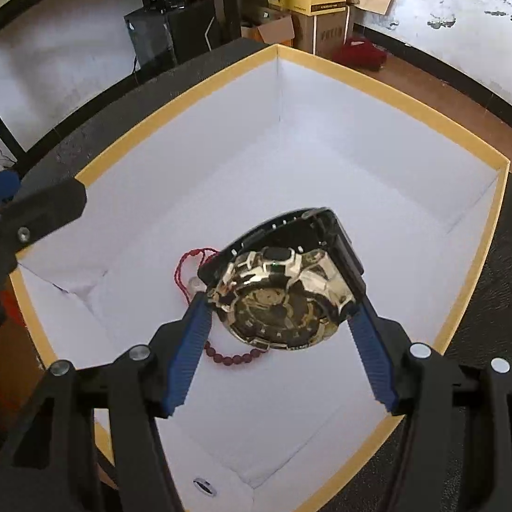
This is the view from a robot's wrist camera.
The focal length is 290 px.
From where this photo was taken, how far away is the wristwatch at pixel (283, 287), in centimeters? 9.0 centimeters
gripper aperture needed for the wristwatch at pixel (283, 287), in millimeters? 55 millimeters
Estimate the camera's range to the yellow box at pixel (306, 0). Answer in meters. 0.882 meters
